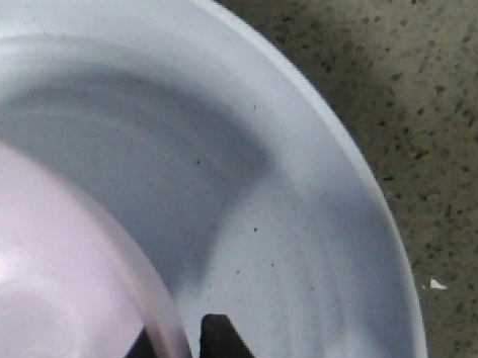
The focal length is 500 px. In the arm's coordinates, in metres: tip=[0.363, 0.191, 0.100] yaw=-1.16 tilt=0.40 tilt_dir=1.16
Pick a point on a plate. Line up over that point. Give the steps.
Plate: pixel (159, 103)
Spot straight below the gripper: (212, 325)
Gap right in the image ~ -0.017 m
Gap up in the image ~ 0.063 m
Image right, in the arm's axes = (cos(yaw), sin(yaw)) = (cos(-1.16), sin(-1.16)) = (0.399, -0.917)
Image up, in the arm's axes = (-sin(yaw), cos(yaw)) = (0.917, 0.399)
Move = gap right * image right + gap up * image up = -0.017 * (0.399, -0.917) + 0.063 * (0.917, 0.399) = (0.051, 0.041) m
Goal = tip + move = (0.363, 0.191) + (0.051, 0.041) = (0.414, 0.232) m
Distance to move = sqrt(0.051**2 + 0.041**2) = 0.065 m
Lined up already (within 0.02 m)? 0.065 >= 0.02, so no
